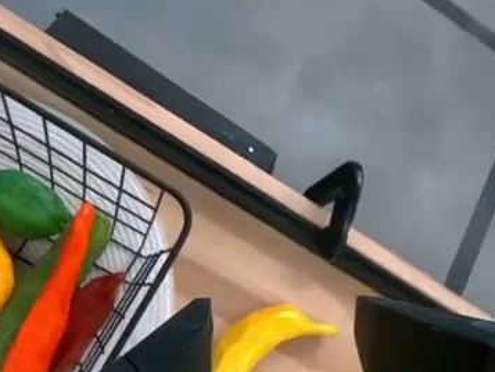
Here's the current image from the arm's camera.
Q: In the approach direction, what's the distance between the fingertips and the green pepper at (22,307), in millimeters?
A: ~202 millimeters
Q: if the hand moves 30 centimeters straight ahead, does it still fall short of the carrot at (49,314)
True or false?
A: false
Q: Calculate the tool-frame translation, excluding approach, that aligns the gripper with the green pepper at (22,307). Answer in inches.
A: left by 7.0 inches; down by 4.4 inches
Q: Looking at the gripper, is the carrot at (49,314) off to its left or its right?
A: left
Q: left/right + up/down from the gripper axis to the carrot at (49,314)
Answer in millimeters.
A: left by 155 millimeters; down by 112 millimeters
